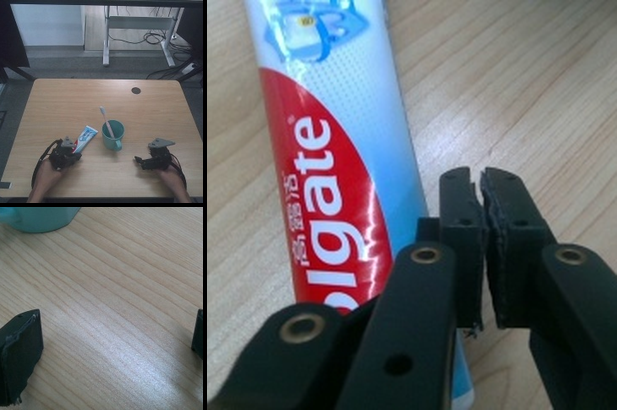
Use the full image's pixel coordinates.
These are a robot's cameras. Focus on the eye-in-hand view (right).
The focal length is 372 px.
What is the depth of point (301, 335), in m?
0.058
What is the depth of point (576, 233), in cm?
13.4
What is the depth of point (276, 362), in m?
0.052
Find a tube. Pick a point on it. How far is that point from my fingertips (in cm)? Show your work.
Where the fingertips would meet: pixel (485, 211), depth ≈ 11.2 cm
Tube: pixel (337, 171), depth ≈ 10.2 cm
Ahead = object depth − fingertip depth = 10.2 − 11.2 = -1.0 cm
Right of the fingertips ≈ -4.2 cm
Down from the fingertips ≈ -1.1 cm
Straight-line distance = √(ahead² + right² + down²) = √((-1.0)² + (-4.2)² + (-1.1)²) = 4.5 cm
